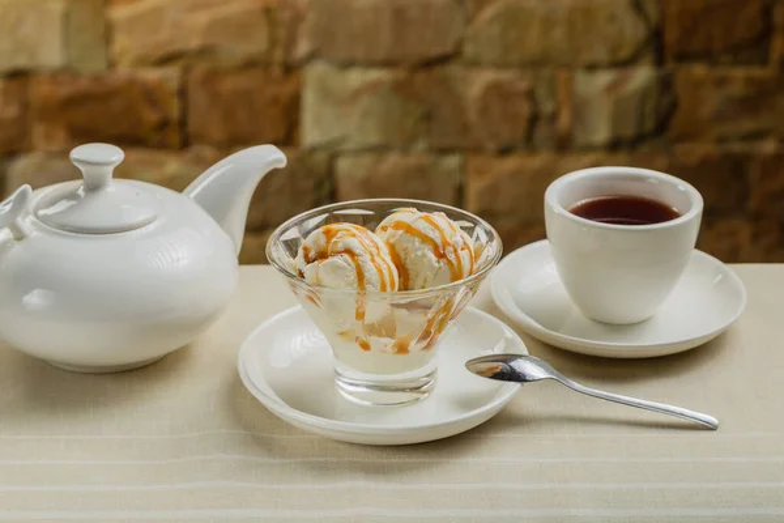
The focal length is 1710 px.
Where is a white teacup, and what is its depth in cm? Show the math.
Position in the image: (621, 250)
Edges: (604, 322), (635, 169)
Apparent size = sqrt((635 - 604)^2 + (322 - 169)^2) = 156 px
True size ≈ 8.9 cm
Distance = focal length * true size / apparent size = 1710 * 8.9 / 156 = 97.6 cm
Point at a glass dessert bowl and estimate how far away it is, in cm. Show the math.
Position in the image: (374, 283)
Edges: (379, 403), (387, 199)
Apparent size = sqrt((387 - 379)^2 + (403 - 199)^2) = 204 px
True size ≈ 10.7 cm
Distance = focal length * true size / apparent size = 1710 * 10.7 / 204 = 89.7 cm
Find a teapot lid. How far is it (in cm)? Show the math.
Position in the image: (98, 196)
Edges: (39, 199), (157, 196)
Apparent size = sqrt((157 - 39)^2 + (199 - 196)^2) = 118 px
True size ≈ 6.4 cm
Distance = focal length * true size / apparent size = 1710 * 6.4 / 118 = 92.7 cm
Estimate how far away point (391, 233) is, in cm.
91.6
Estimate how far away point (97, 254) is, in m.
0.91
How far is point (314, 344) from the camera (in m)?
0.97
